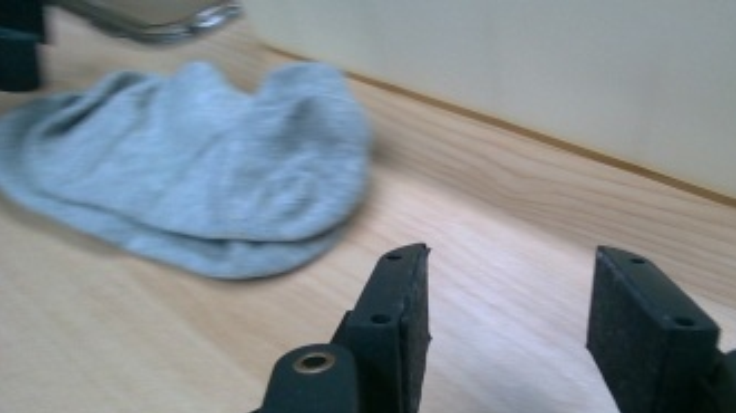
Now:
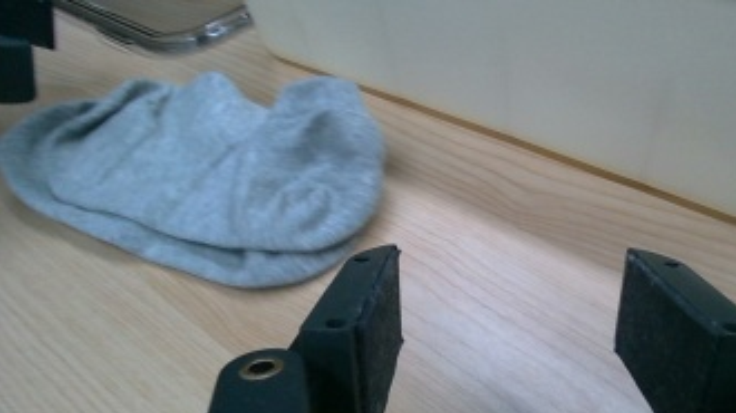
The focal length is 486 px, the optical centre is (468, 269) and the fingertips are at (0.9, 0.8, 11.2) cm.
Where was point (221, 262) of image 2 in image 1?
[203, 253]
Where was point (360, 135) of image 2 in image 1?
[343, 121]
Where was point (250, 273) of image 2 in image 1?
[233, 264]
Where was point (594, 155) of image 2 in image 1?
[589, 139]
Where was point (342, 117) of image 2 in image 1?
[325, 103]
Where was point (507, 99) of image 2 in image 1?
[494, 81]
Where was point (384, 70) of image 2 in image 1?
[373, 55]
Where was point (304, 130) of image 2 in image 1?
[288, 117]
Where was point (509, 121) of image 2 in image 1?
[501, 106]
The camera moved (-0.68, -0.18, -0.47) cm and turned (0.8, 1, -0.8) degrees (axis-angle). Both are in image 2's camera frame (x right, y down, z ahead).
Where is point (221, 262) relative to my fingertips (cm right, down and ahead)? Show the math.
In image 1: (203, 253)
Lens distortion: small
Corrected for the turn = (203, 253) rotated by (-0.8, -1, 0.8) degrees = (192, 256)
Disparity in x = 192 - 221 = -29 px
Pixels from centre = 192 - 468 = -276 px
Depth = (focal length × move right - pixels from centre × move ahead) / disparity = (486 × (-0.68) - (-276) × (-0.47)) / (-29) = (-330.48 - 129.72) / (-29) = -460.2 / (-29) = 15.9 cm
Right of the camera = (x - centre x) × depth / focal length = (221 - 468) × 15.9 / 486 = -8.1 cm
Down from the camera = (y - centre y) × depth / focal length = (262 - 269) × 15.9 / 486 = -0.2 cm
From the fingertips = (right, down, depth) - fingertips = (-8.1, -0.2, 15.9) - (0.9, 0.8, 11.2) = (-9.0, -1.0, 4.7) cm
Between the fingers? no
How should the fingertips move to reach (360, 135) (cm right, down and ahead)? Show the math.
In image 1: (343, 121)
Lens distortion: small
Corrected for the turn = (343, 121) rotated by (-0.8, -1, 0.8) degrees = (336, 126)
Disparity in x = 336 - 360 = -24 px
Pixels from centre = 336 - 468 = -132 px
Depth = (focal length × move right - pixels from centre × move ahead) / disparity = (486 × (-0.68) - (-132) × (-0.47)) / (-24) = (-330.48 - 62.04) / (-24) = -392.52 / (-24) = 16.4 cm
Right of the camera = (x - centre x) × depth / focal length = (360 - 468) × 16.4 / 486 = -3.6 cm
Down from the camera = (y - centre y) × depth / focal length = (135 - 269) × 16.4 / 486 = -4.5 cm
From the fingertips = (right, down, depth) - fingertips = (-3.6, -4.5, 16.4) - (0.9, 0.8, 11.2) = (-4.5, -5.3, 5.2) cm
Between the fingers? no
